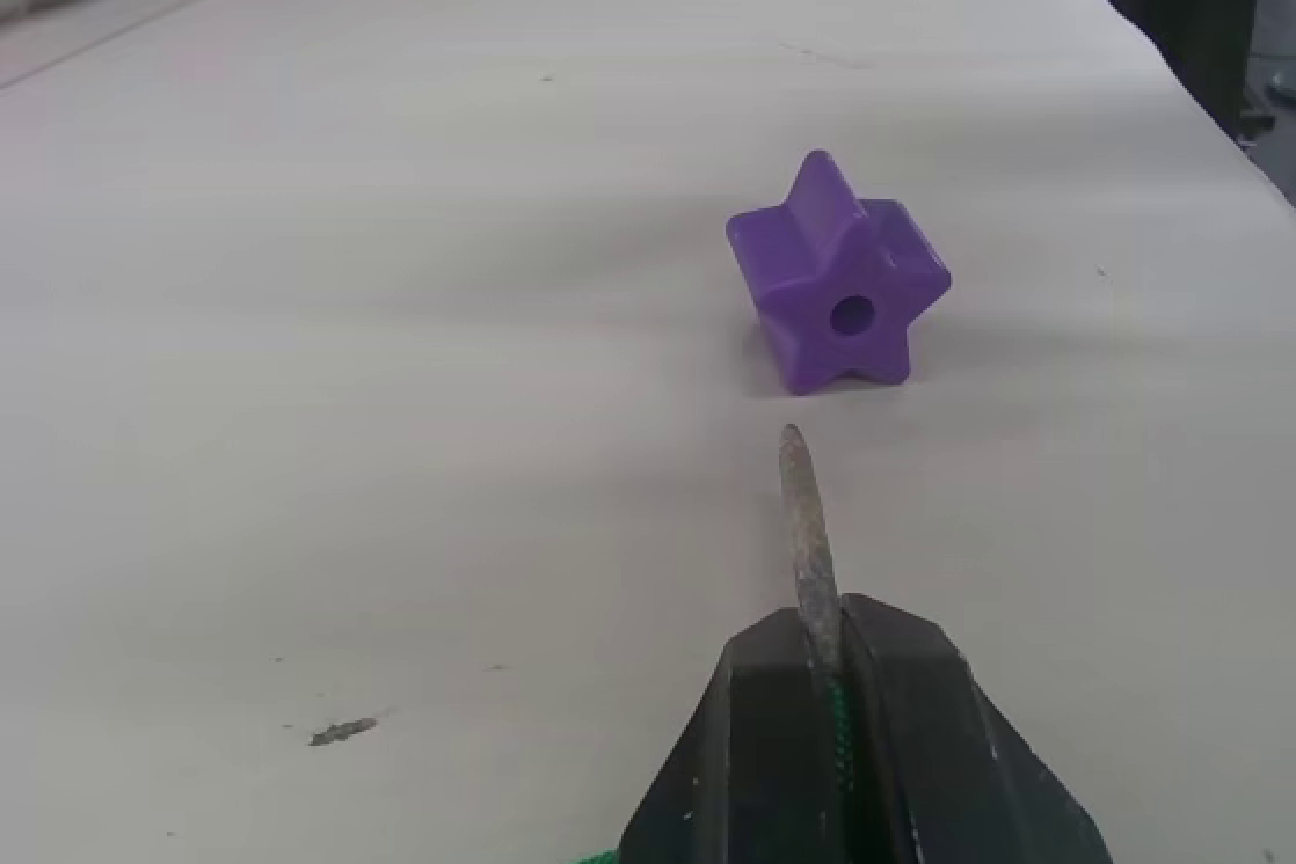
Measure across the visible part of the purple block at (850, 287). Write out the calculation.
Actual size ≈ 4.2 cm
Endpoints: (802, 162), (887, 383)
Apparent size = √((887 − 802)² + (383 − 162)²) = 237 px
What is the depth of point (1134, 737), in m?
0.106
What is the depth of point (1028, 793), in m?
0.067
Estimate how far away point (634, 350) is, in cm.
17.6
